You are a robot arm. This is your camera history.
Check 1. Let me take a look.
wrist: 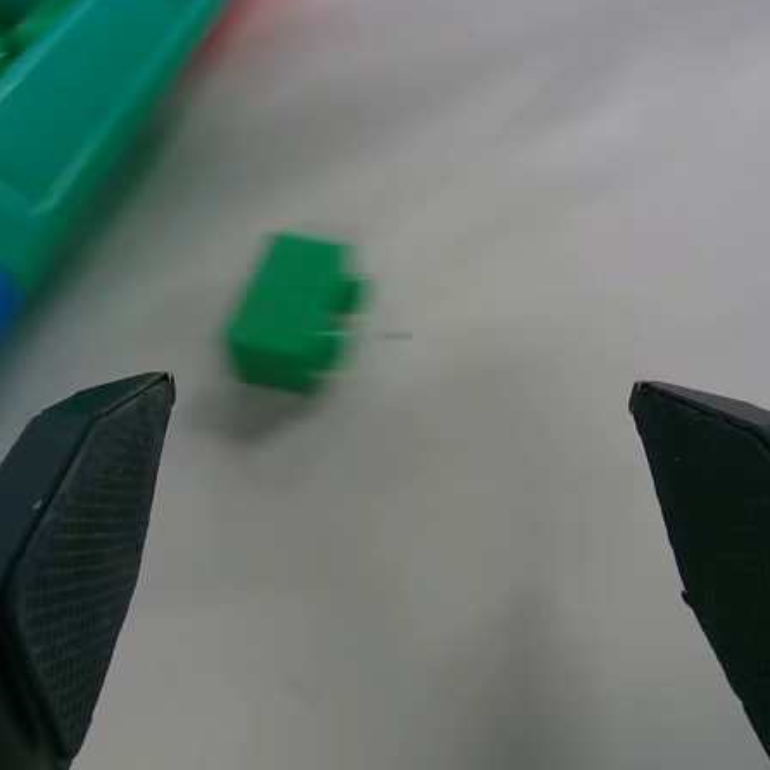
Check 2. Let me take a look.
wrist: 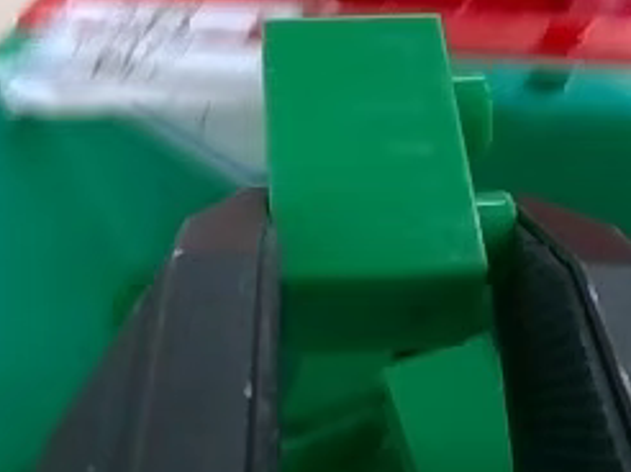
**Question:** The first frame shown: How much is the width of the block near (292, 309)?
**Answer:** Roughly 1 in

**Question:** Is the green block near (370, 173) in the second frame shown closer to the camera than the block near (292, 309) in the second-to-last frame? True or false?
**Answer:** True

